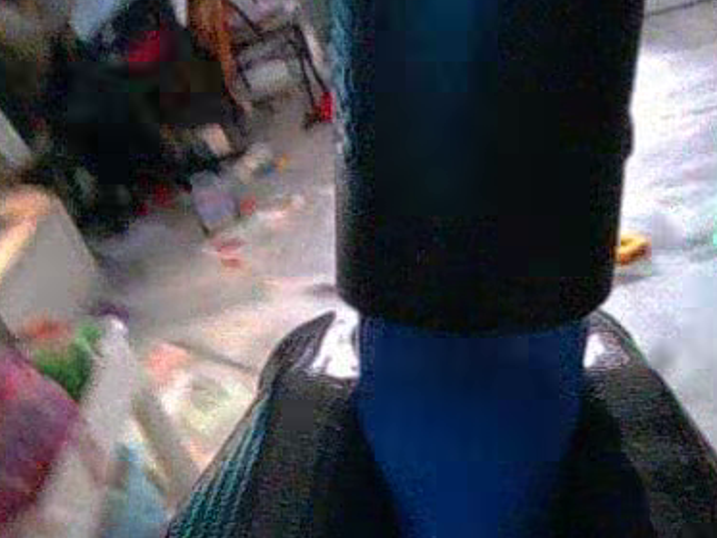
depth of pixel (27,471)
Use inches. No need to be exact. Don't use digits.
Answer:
Thirty-three inches.
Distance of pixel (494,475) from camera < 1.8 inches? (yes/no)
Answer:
No.
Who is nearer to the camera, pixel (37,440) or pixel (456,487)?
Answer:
Pixel (456,487).
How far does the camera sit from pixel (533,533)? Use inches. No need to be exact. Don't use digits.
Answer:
Three inches.
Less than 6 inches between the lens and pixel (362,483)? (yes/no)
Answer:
Yes.
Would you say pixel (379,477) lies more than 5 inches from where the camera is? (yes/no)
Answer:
No.
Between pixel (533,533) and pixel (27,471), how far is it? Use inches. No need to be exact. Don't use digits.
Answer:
Thirty-four inches.
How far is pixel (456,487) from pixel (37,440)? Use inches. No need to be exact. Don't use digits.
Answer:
Thirty-five inches.
